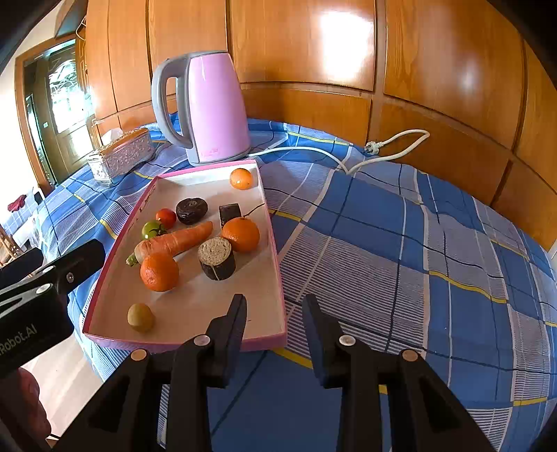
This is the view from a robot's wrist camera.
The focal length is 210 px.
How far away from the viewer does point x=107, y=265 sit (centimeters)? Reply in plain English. The range from the camera to point x=107, y=265 is 18 centimeters.
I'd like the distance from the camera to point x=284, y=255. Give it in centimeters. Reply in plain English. Measured from the camera, point x=284, y=255 is 23 centimeters away.
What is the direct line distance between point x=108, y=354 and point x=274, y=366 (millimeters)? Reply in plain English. The 3D distance between point x=108, y=354 and point x=274, y=366 comes to 164 millimeters.
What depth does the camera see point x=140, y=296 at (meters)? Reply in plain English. Relative to the camera, point x=140, y=296 sits at a depth of 0.19 meters.
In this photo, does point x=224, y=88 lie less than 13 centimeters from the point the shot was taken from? No
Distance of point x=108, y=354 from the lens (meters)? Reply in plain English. Point x=108, y=354 is at a depth of 0.14 meters.
